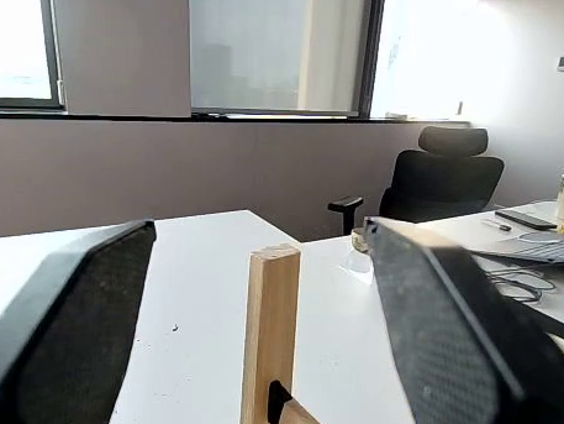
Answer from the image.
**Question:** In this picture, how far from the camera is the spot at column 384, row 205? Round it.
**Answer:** 1.79 m

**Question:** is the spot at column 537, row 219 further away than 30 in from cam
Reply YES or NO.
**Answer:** YES

